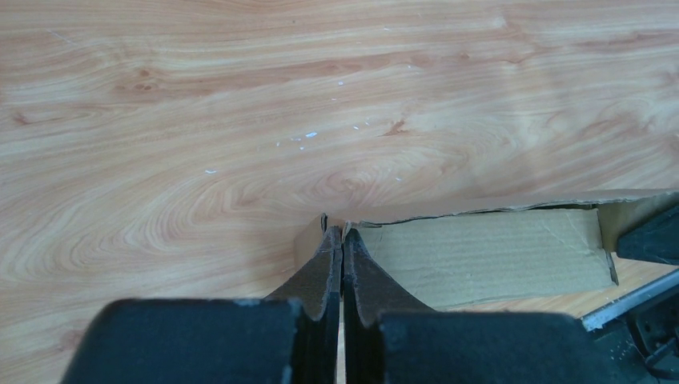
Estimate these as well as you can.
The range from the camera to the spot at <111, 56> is 9 in.
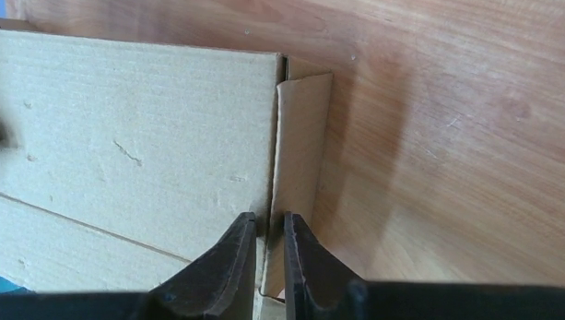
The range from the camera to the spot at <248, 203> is 6 in.
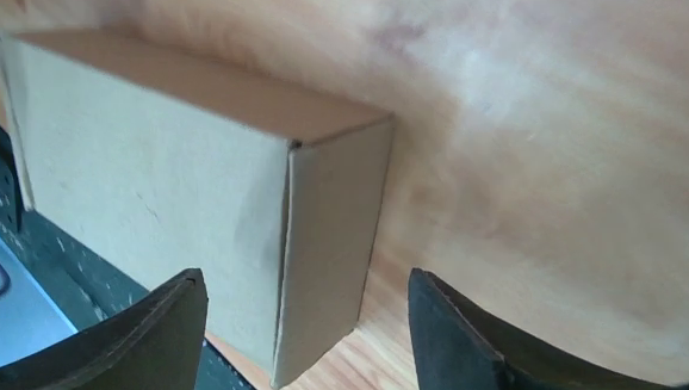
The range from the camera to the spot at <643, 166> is 5 in.
